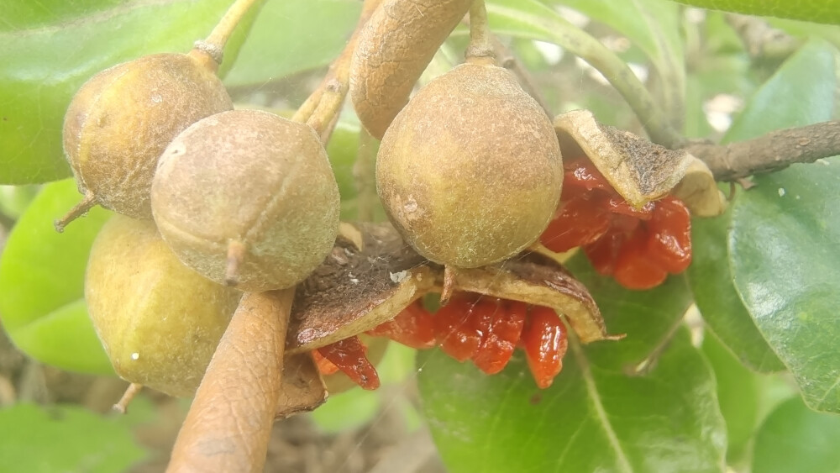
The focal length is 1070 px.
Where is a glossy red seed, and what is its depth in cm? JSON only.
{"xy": [544, 344], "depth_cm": 8.0}
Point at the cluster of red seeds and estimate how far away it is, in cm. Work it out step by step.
Location: (462, 338)
Edge pixels: (313, 353), (565, 330)
Size in pixels = sqrt((565 - 313)^2 + (353 - 330)^2) = 253 px
Physical size: about 1.9 cm
Distance from the camera = focal length * physical size / size in pixels = 1070 * 1.9 / 253 = 8.0 cm
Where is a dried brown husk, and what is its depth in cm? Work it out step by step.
Location: (415, 276)
Edge pixels: (296, 294), (584, 286)
Size in pixels = sqrt((584 - 296)^2 + (294 - 286)^2) = 288 px
Physical size: about 2.0 cm
Distance from the camera = focal length * physical size / size in pixels = 1070 * 2.0 / 288 = 7.4 cm
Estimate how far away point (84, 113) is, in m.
0.07
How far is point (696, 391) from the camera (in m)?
0.10
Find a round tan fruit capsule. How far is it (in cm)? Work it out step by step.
Location: (470, 169)
Edge pixels: (457, 266), (484, 66)
Size in pixels = sqrt((484 - 457)^2 + (266 - 66)^2) = 202 px
Physical size: about 1.3 cm
Distance from the camera = focal length * physical size / size in pixels = 1070 * 1.3 / 202 = 6.9 cm
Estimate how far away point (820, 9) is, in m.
0.07
